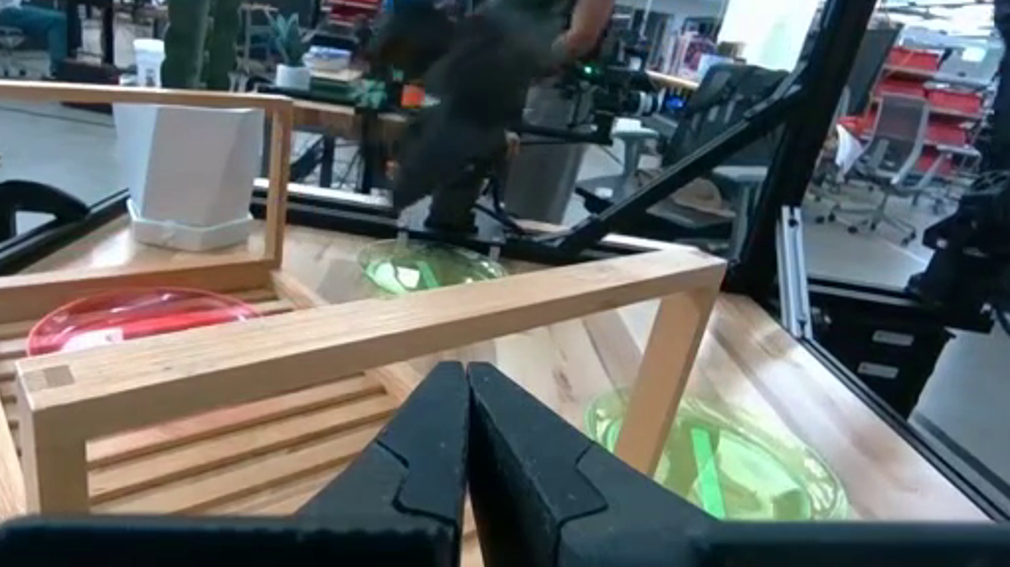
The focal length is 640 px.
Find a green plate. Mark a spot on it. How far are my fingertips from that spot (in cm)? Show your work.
Where the fingertips would meet: at (472, 391), depth: about 11.0 cm
Green plate: at (412, 265), depth: about 69.3 cm
Ahead = object depth - fingertip depth = 69.3 - 11.0 = 58.3 cm
Right of the fingertips: about -1.1 cm
Down from the fingertips: about -3.4 cm
Straight-line distance = sqrt(ahead^2 + right^2 + down^2) = sqrt(58.3^2 + (-1.1)^2 + (-3.4)^2) = 58.4 cm
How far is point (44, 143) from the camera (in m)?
4.293
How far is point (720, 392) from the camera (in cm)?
52.7
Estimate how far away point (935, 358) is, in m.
0.777
